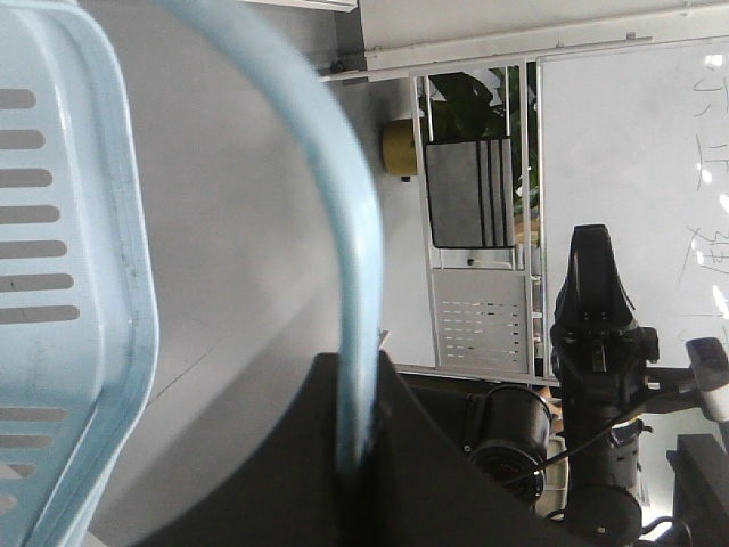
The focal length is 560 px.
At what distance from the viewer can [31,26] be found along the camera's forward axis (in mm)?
229

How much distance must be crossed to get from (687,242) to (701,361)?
1.63 meters

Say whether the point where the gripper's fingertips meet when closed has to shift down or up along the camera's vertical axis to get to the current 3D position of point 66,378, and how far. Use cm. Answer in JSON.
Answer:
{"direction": "down", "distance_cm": 3.5}

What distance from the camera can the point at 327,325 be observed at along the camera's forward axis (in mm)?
2133

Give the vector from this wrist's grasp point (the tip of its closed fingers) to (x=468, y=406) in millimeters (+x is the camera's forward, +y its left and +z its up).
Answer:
(410, -110, -116)

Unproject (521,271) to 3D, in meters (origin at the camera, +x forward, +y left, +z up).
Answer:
(2.037, -0.615, -0.072)

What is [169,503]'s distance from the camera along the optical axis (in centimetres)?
134.9

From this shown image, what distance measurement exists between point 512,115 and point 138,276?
195.1 centimetres

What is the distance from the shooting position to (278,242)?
5.946ft

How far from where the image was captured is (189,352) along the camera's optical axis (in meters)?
1.42

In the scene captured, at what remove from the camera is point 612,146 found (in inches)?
70.18

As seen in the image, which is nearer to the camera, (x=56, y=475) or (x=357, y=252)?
(x=357, y=252)

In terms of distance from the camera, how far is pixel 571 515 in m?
0.46

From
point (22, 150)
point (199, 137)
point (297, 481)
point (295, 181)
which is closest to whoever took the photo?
point (297, 481)

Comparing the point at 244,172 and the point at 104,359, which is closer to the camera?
the point at 104,359

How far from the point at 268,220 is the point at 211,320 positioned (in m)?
0.40

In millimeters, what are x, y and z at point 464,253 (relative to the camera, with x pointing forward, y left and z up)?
(2233, -449, -7)

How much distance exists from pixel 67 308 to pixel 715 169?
1919mm

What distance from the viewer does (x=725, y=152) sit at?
5.543ft

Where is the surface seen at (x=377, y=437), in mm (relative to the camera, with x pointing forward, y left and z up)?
(86, -4, -28)

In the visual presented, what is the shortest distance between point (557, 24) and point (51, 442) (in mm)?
2175

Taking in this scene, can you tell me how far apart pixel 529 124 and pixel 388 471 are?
198.7cm

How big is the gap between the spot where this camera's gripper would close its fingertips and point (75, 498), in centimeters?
18.9

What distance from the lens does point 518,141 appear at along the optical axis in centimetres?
199.2

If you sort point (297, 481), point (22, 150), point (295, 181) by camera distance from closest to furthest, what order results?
point (297, 481) → point (22, 150) → point (295, 181)

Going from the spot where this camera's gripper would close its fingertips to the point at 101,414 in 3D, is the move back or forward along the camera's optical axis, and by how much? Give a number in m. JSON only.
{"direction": "forward", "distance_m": 0.157}

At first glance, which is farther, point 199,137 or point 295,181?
point 295,181
